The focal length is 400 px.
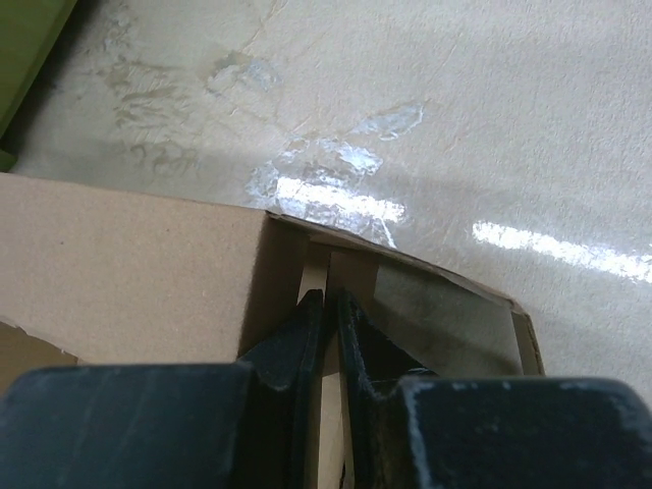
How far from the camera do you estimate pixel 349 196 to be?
0.591 ft

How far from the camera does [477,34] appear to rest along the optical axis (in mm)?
164

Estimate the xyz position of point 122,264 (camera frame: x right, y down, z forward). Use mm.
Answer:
(-55, 4, 103)

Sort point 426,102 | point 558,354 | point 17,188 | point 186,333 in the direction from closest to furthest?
point 186,333, point 17,188, point 558,354, point 426,102

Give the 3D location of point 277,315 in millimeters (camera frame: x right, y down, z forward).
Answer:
(-15, 17, 104)

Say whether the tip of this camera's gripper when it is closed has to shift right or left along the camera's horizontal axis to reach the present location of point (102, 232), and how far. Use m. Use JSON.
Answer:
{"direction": "left", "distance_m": 0.061}

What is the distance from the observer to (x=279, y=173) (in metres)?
0.20

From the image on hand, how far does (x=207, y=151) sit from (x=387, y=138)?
98mm

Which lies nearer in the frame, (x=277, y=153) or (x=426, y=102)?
(x=426, y=102)

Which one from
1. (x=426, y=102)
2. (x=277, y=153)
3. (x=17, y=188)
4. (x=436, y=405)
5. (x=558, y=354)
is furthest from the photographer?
(x=277, y=153)

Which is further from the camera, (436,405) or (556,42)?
(556,42)

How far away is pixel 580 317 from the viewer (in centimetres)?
14.4

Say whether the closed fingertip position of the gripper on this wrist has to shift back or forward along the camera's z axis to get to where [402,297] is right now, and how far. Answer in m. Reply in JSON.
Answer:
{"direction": "forward", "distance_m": 0.019}

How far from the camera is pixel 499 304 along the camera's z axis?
0.15 metres

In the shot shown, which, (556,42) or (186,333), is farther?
(556,42)

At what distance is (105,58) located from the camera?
0.25 m

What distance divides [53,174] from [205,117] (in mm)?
125

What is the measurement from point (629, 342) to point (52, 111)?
341 mm

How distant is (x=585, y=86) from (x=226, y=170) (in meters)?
0.16

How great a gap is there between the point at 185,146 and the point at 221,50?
55 millimetres

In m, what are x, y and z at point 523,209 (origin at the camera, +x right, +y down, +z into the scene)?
(0.073, -0.016, 0.153)

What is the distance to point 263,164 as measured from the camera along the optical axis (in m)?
0.20

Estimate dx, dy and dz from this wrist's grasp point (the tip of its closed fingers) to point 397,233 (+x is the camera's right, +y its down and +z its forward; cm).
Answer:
(2.8, -2.5, 2.2)

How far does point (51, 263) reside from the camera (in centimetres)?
11.4

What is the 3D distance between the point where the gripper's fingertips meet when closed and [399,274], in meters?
0.04

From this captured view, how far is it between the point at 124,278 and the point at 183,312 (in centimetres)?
2.1

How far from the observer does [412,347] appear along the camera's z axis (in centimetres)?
16.6
